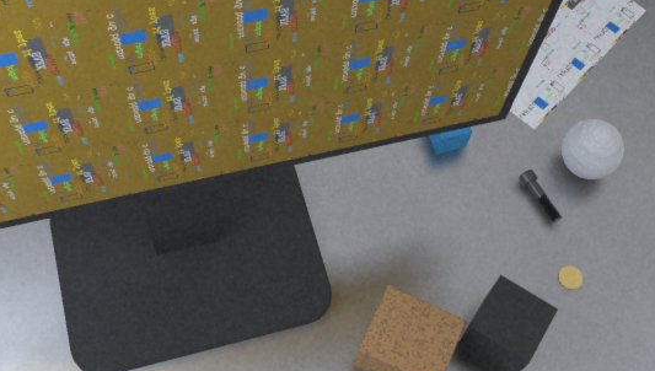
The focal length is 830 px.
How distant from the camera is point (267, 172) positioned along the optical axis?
0.766 m

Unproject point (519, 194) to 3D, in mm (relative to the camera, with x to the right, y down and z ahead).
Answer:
(182, 9, 783)

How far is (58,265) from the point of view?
714 millimetres

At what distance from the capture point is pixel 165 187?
0.599 m

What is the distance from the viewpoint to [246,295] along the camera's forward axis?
712mm

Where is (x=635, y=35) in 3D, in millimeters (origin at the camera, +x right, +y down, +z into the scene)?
(328, -160, 879)

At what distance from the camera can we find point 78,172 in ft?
1.800

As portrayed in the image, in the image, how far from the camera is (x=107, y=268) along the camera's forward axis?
0.715 metres

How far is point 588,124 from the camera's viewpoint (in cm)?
76.3

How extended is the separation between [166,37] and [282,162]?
0.183 meters

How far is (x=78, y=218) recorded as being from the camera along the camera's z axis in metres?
0.735

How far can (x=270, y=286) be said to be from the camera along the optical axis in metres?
0.716

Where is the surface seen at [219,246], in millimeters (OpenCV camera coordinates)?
(-94, 53, 731)
